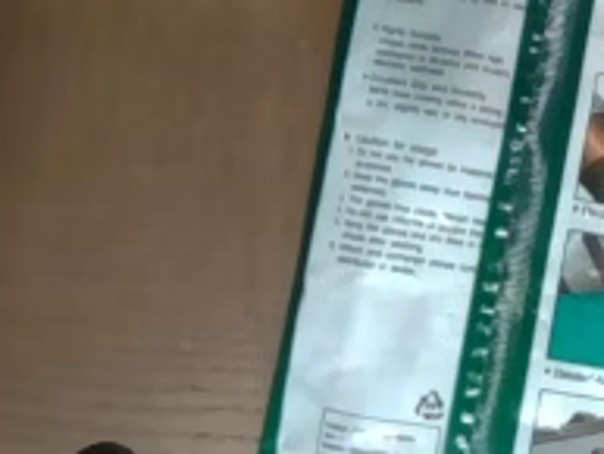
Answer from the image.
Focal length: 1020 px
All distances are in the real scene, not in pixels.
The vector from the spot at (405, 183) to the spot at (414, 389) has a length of 59 mm.
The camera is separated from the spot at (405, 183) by 299 mm.
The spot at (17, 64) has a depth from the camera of 330 mm.
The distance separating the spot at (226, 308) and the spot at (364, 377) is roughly 48 mm.
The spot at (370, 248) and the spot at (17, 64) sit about 121 mm from each other.
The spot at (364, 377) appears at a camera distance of 299 mm.
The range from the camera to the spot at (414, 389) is 297 mm.
